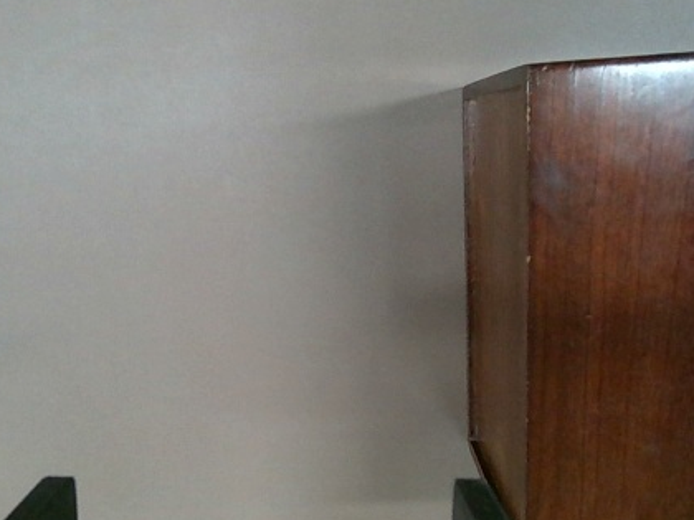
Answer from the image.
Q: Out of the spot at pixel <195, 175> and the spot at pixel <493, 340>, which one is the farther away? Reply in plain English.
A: Ranking the spot at pixel <195, 175> and the spot at pixel <493, 340> by depth, the farther comes out as the spot at pixel <195, 175>.
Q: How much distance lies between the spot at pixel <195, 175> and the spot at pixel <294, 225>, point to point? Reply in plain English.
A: The segment joining the spot at pixel <195, 175> and the spot at pixel <294, 225> has a length of 104 millimetres.
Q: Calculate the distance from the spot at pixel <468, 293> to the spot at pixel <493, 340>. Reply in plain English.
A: The direct distance between the spot at pixel <468, 293> and the spot at pixel <493, 340> works out to 103 millimetres.
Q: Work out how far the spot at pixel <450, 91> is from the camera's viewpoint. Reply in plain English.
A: The depth of the spot at pixel <450, 91> is 579 millimetres.
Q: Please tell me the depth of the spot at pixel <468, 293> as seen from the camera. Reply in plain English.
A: The estimated depth of the spot at pixel <468, 293> from the camera is 604 millimetres.
